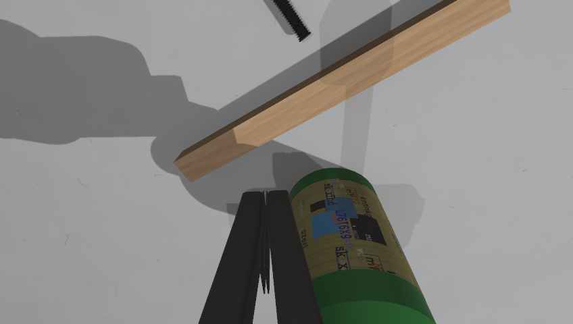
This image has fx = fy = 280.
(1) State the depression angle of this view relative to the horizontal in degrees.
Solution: 62
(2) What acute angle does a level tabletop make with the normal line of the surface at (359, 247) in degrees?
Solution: 0
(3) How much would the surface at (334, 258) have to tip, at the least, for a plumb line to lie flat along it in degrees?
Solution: 0
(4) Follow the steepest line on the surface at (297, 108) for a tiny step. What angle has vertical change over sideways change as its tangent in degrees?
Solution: 0
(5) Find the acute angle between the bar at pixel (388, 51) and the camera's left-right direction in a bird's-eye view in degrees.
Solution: 30
